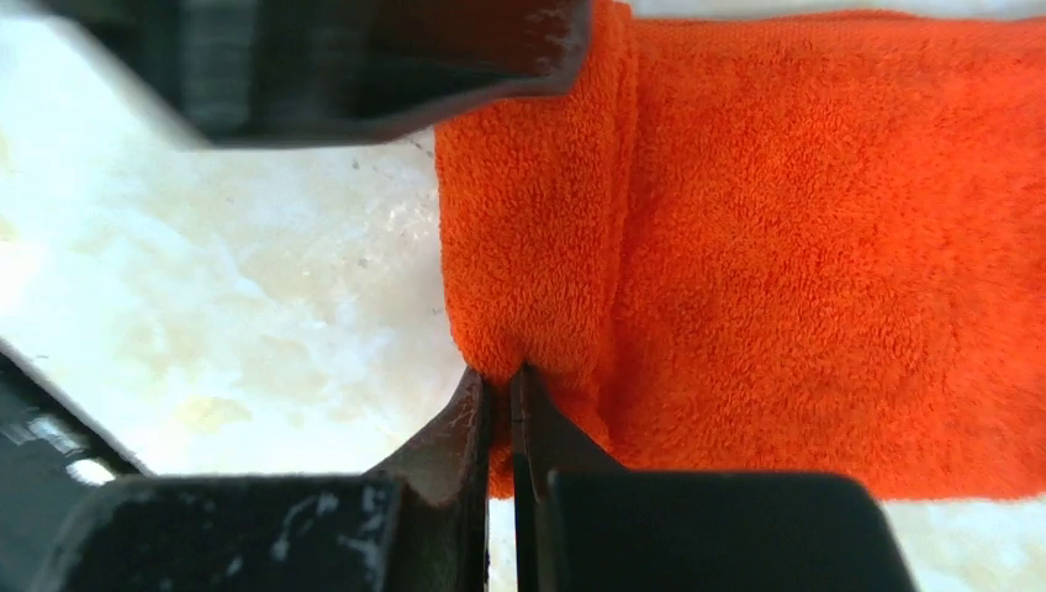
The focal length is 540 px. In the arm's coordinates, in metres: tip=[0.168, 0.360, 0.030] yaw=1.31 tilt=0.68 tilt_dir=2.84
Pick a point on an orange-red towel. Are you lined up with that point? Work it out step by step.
Orange-red towel: pixel (746, 222)
Spot straight below the gripper: (509, 366)
Gap right in the picture ≈ 0.064 m
Gap up in the picture ≈ 0.042 m
Picture right, in the arm's axes = (cos(yaw), sin(yaw)) = (cos(1.31), sin(1.31)) = (0.258, 0.966)
Picture up, in the arm's axes = (-sin(yaw), cos(yaw)) = (-0.966, 0.258)
Move = gap right × picture right + gap up × picture up = 0.064 × (0.258, 0.966) + 0.042 × (-0.966, 0.258) = (-0.024, 0.073) m
Target = tip + move = (0.168, 0.360) + (-0.024, 0.073) = (0.144, 0.433) m
Distance to move = √((-0.024)² + 0.073²) = 0.077 m
Lined up (within 0.02 m)? 0.077 ≥ 0.02, so no
